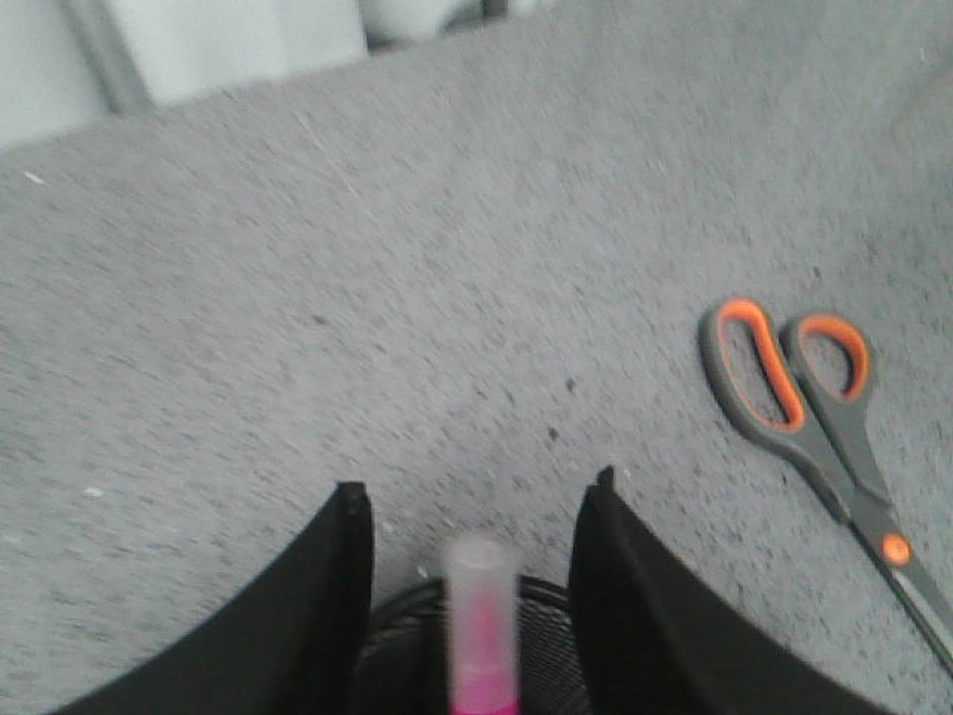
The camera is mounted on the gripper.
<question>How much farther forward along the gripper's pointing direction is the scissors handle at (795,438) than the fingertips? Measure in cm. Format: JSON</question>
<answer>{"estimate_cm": 16.8}</answer>
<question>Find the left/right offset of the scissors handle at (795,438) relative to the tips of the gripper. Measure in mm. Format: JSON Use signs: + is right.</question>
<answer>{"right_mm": 133}</answer>
